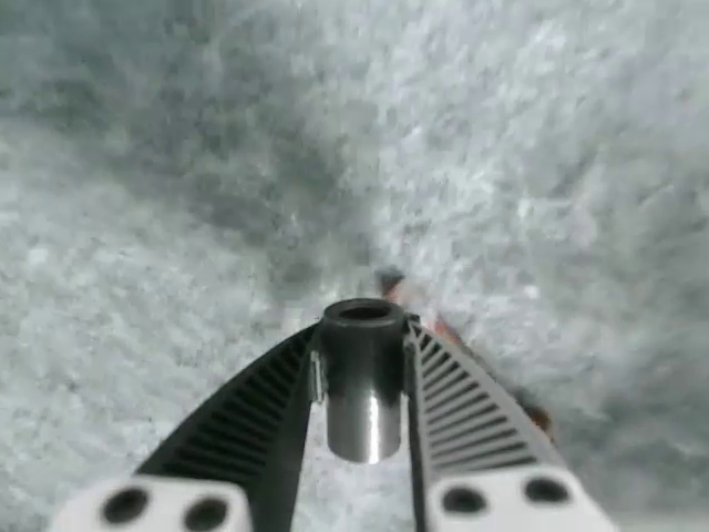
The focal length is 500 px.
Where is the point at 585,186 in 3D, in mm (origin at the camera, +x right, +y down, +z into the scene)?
(65, -22, 141)

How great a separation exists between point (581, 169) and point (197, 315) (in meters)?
0.119

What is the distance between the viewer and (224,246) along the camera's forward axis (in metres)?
0.145

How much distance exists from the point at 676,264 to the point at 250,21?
138 millimetres

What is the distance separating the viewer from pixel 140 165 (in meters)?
0.139

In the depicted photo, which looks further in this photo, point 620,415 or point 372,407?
point 620,415

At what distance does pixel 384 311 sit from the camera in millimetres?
124

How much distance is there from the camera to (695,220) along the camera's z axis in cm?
14.4

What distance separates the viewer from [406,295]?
14.9 cm

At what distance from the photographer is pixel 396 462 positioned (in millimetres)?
166

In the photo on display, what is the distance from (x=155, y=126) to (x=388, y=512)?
143mm

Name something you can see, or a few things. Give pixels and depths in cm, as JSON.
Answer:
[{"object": "black sleeve", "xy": [362, 388], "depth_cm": 11.0}]

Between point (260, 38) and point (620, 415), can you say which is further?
point (620, 415)

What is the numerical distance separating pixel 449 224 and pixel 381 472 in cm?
8.6

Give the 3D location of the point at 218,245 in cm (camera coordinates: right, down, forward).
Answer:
(-3.9, -0.6, 14.5)

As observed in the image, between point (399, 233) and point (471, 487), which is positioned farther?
point (399, 233)

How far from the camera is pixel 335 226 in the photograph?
0.471 ft

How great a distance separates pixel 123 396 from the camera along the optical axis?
15.9 cm
